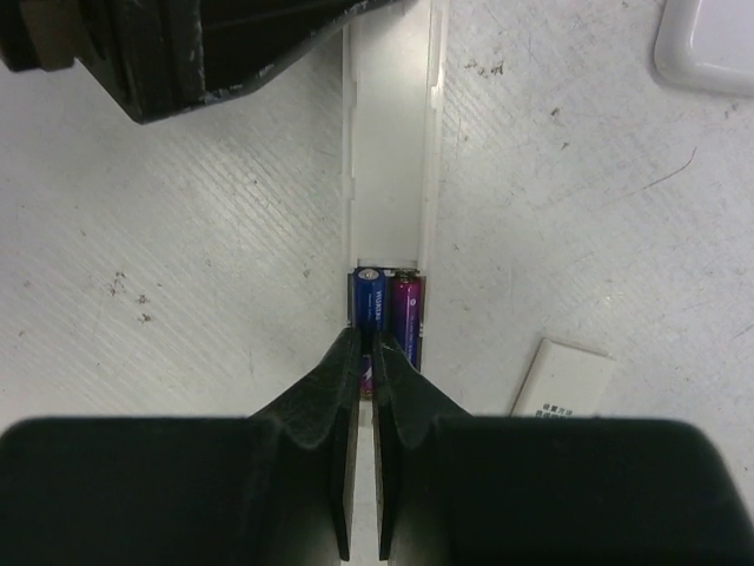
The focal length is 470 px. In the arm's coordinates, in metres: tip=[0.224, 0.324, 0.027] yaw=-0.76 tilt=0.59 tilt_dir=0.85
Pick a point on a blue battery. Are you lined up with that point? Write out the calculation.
Blue battery: pixel (370, 282)
Where the gripper would land: (368, 313)
Offset right in the image ≈ 0.001 m
Offset up in the image ≈ 0.018 m
Image right, in the arm's axes = (cos(yaw), sin(yaw)) = (cos(-0.76), sin(-0.76)) = (0.725, -0.689)
Image up, in the arm's axes = (-sin(yaw), cos(yaw)) = (0.689, 0.725)
Move = offset right × image right + offset up × image up = 0.001 × (0.725, -0.689) + 0.018 × (0.689, 0.725) = (0.013, 0.012) m
Target = tip + move = (0.224, 0.324) + (0.013, 0.012) = (0.237, 0.336) m
Length of the move = √(0.013² + 0.012²) = 0.018 m
Lined up (within 0.02 m)? 0.018 < 0.02, so yes
